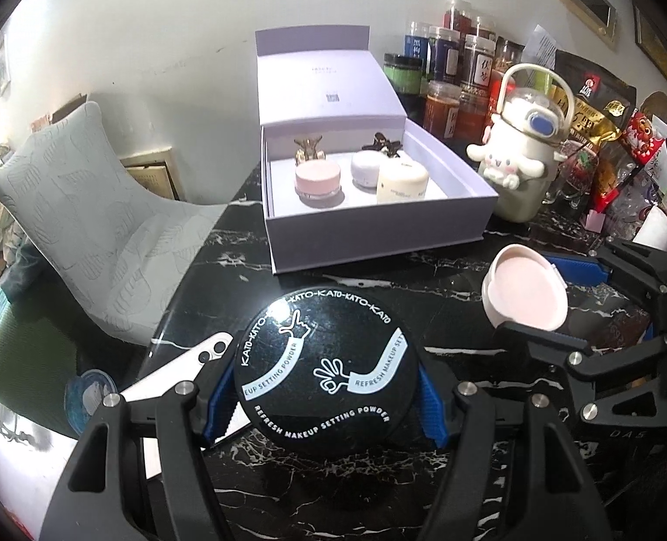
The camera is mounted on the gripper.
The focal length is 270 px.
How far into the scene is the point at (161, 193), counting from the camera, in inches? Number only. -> 30.2
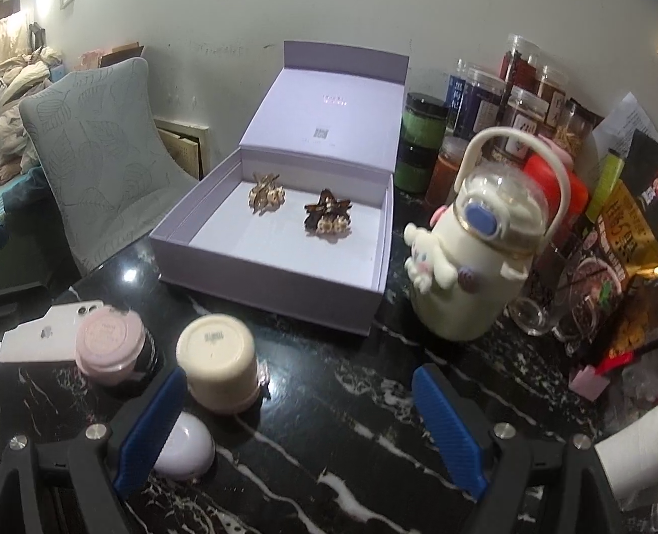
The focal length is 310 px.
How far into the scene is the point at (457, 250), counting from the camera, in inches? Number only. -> 8.9
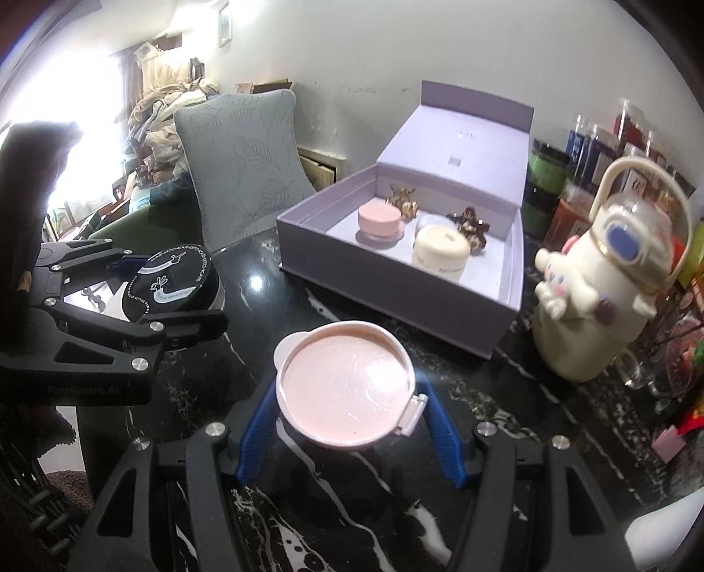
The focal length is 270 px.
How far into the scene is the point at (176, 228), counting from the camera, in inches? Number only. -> 31.9
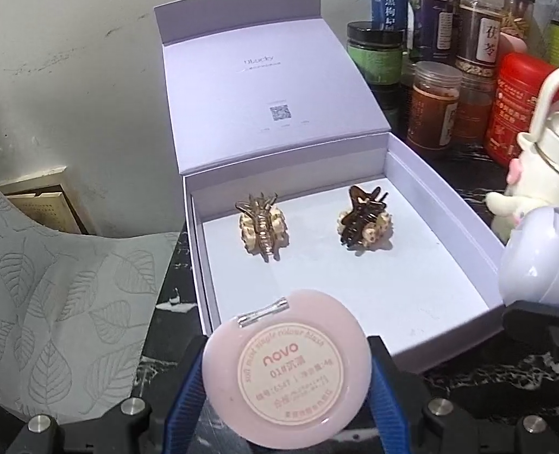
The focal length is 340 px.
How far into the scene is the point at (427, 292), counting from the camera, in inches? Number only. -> 10.1
